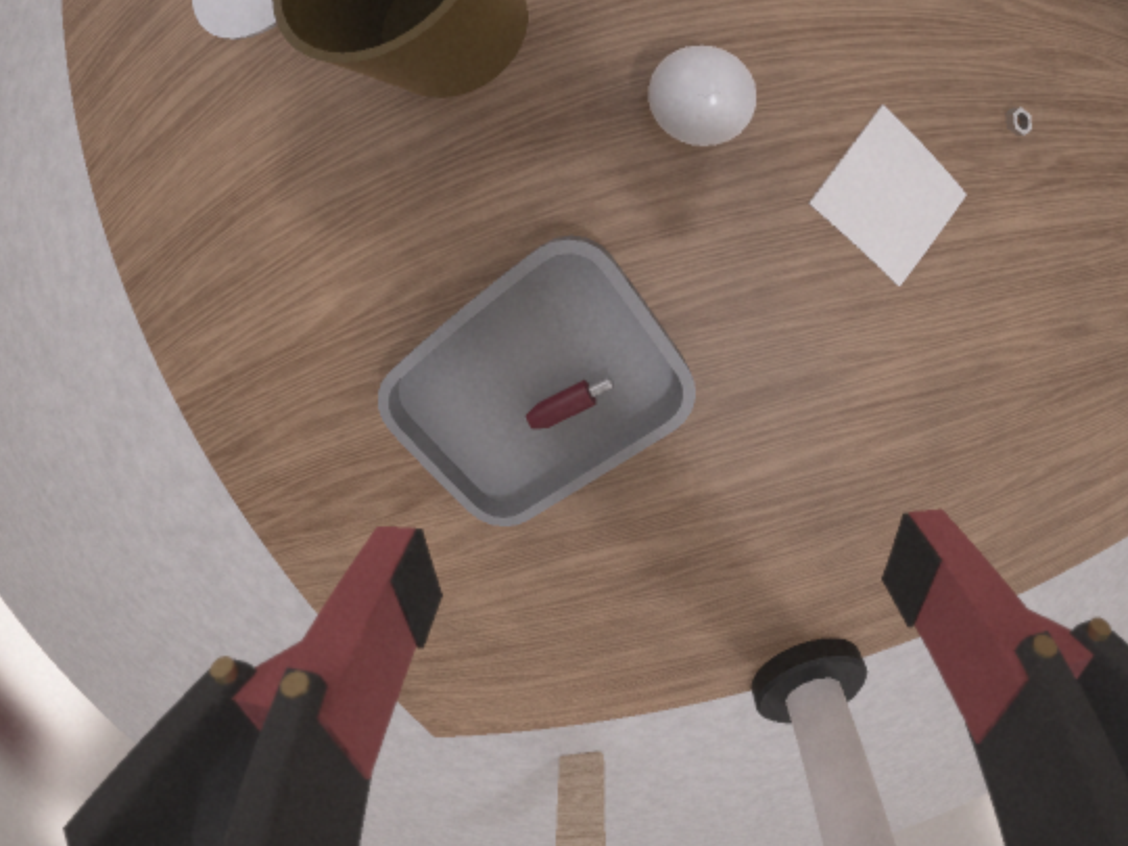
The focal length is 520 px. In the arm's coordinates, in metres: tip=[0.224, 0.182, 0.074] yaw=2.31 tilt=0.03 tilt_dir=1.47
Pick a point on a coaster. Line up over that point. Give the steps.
Coaster: pixel (251, 9)
Going straight down, the gripper lands at: (634, 339)
Error right in the image ~ -0.172 m
Error up in the image ~ 0.182 m
Image right, in the arm's axes = (cos(yaw), sin(yaw)) = (cos(2.31), sin(2.31)) = (-0.674, 0.739)
Image up, in the arm's axes = (-sin(yaw), cos(yaw)) = (-0.739, -0.674)
Move = error right * image right + error up * image up = -0.172 * (-0.674, 0.739) + 0.182 * (-0.739, -0.674) = (-0.019, -0.250) m
Target = tip + move = (0.224, 0.182) + (-0.019, -0.250) = (0.205, -0.068) m
Distance to move = sqrt((-0.019)**2 + (-0.250)**2) = 0.251 m
Already lined up (within 0.02 m)? 0.251 >= 0.02, so no
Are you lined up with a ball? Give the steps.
Ball: pixel (702, 95)
Going straight down, the gripper lands at: (634, 339)
Error right in the image ~ 0.022 m
Error up in the image ~ 0.099 m
Image right, in the arm's axes = (cos(yaw), sin(yaw)) = (cos(2.31), sin(2.31)) = (-0.674, 0.739)
Image up, in the arm's axes = (-sin(yaw), cos(yaw)) = (-0.739, -0.674)
Move = error right * image right + error up * image up = 0.022 * (-0.674, 0.739) + 0.099 * (-0.739, -0.674) = (-0.088, -0.050) m
Target = tip + move = (0.224, 0.182) + (-0.088, -0.050) = (0.136, 0.132) m
Distance to move = sqrt((-0.088)**2 + (-0.050)**2) = 0.101 m
Lined up (within 0.02 m)? 0.101 >= 0.02, so no
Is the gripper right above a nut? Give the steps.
Nut: pixel (1024, 122)
Going straight down, the gripper lands at: (634, 339)
Error right in the image ~ 0.196 m
Error up in the image ~ 0.123 m
Image right, in the arm's axes = (cos(yaw), sin(yaw)) = (cos(2.31), sin(2.31)) = (-0.674, 0.739)
Image up, in the arm's axes = (-sin(yaw), cos(yaw)) = (-0.739, -0.674)
Move = error right * image right + error up * image up = 0.196 * (-0.674, 0.739) + 0.123 * (-0.739, -0.674) = (-0.223, 0.062) m
Target = tip + move = (0.224, 0.182) + (-0.223, 0.062) = (0.001, 0.244) m
Distance to move = sqrt((-0.223)**2 + 0.062**2) = 0.231 m
Lined up (within 0.02 m)? 0.231 >= 0.02, so no
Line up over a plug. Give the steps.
Plug: pixel (567, 404)
Going straight down, the gripper lands at: (634, 339)
Error right in the image ~ -0.031 m
Error up in the image ~ -0.025 m
Image right, in the arm's axes = (cos(yaw), sin(yaw)) = (cos(2.31), sin(2.31)) = (-0.674, 0.739)
Image up, in the arm's axes = (-sin(yaw), cos(yaw)) = (-0.739, -0.674)
Move = error right * image right + error up * image up = -0.031 * (-0.674, 0.739) + (-0.025) * (-0.739, -0.674) = (0.039, -0.006) m
Target = tip + move = (0.224, 0.182) + (0.039, -0.006) = (0.263, 0.176) m
Distance to move = sqrt(0.039**2 + (-0.006)**2) = 0.039 m
Already lined up (within 0.02 m)? 0.039 >= 0.02, so no
